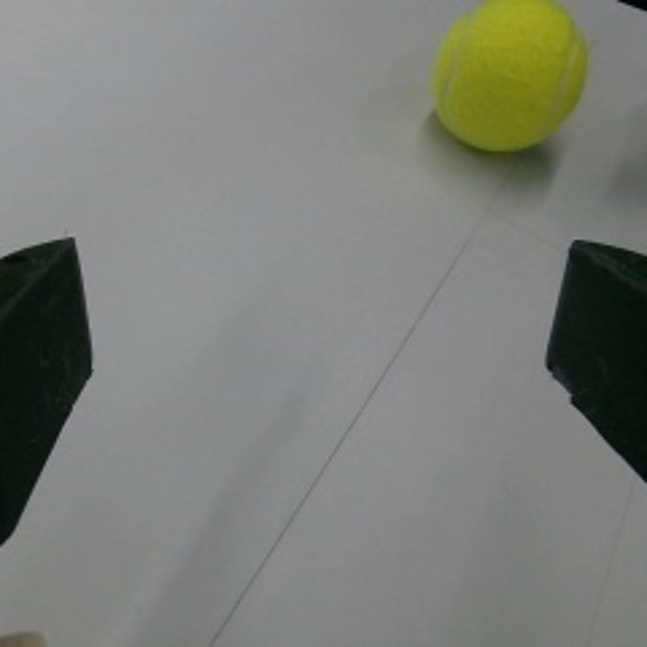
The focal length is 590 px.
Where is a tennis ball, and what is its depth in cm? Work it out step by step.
Pixel: (510, 63)
Opposite edges: (435, 75), (583, 75)
Size in pixels = 583 - 435 = 148 px
True size ≈ 6.2 cm
Depth = focal length × true size / size in pixels = 590 × 6.2 / 148 = 24.7 cm
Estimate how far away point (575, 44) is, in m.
0.24
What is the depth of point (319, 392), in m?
0.21
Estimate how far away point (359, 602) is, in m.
0.17
